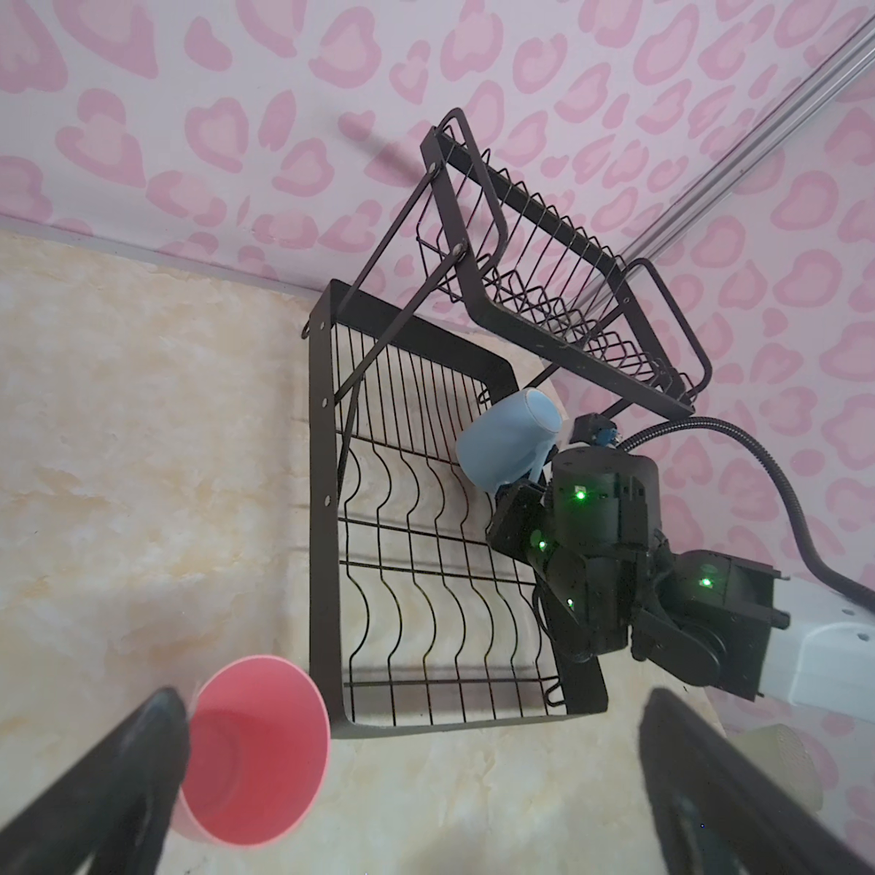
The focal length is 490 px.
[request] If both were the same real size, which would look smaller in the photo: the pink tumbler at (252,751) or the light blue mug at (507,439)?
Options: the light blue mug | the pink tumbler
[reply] the light blue mug
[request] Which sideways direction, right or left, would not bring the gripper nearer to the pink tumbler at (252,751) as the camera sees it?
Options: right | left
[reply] right
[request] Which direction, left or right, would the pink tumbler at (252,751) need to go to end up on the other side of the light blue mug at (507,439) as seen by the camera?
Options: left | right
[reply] right
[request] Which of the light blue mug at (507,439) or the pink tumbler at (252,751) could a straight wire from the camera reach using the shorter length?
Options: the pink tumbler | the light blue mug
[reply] the pink tumbler
